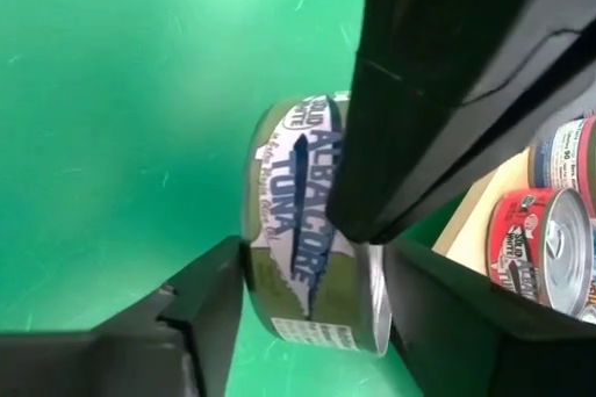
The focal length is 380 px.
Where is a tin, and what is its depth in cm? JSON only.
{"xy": [314, 274], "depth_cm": 9.0}
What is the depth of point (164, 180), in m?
0.16
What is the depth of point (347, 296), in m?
0.09
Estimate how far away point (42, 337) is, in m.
0.04
